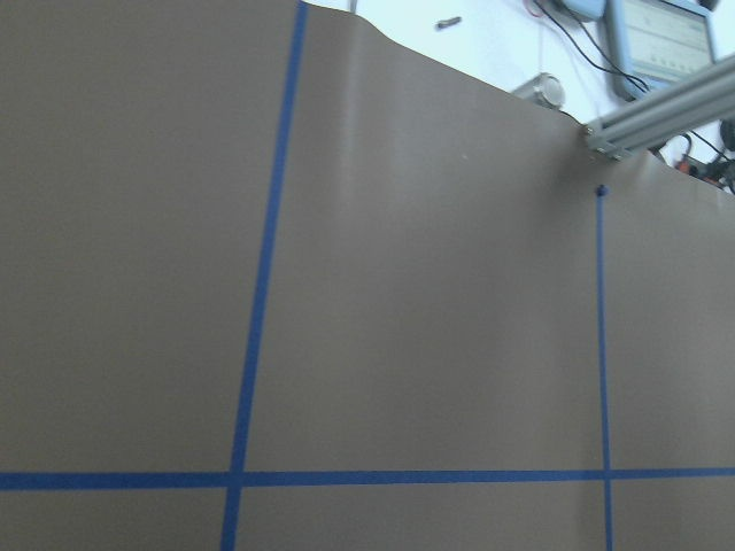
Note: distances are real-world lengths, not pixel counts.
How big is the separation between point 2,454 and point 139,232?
0.160 meters

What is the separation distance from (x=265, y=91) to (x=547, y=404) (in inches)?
15.83

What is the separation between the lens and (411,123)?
1.695 feet

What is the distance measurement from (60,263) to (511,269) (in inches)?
15.86

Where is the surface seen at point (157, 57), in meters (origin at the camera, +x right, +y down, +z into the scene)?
(-0.159, -0.167, 0.404)

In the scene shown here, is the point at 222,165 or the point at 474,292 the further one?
the point at 474,292

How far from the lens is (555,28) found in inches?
32.44

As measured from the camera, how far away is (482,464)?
0.490m

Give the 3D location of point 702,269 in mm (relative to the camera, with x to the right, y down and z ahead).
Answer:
(458, -13, 730)

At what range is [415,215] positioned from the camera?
500mm

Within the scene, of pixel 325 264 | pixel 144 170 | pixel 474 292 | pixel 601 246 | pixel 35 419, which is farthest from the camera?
pixel 601 246

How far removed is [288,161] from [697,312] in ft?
1.919

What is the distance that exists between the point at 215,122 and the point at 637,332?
0.526m

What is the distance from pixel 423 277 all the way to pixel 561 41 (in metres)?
0.552

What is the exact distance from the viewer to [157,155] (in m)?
0.392

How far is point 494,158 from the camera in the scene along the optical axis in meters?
0.564

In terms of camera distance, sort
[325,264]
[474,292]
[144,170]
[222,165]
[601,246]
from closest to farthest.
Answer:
[144,170] → [222,165] → [325,264] → [474,292] → [601,246]

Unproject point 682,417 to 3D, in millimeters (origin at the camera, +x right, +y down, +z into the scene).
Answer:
(386, 170, 653)

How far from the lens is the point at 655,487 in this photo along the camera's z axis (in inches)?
23.80

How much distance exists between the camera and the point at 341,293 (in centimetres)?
44.8

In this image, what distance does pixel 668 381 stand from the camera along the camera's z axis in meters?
0.650

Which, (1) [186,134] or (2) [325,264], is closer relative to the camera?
(1) [186,134]

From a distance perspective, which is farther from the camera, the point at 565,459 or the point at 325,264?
the point at 565,459
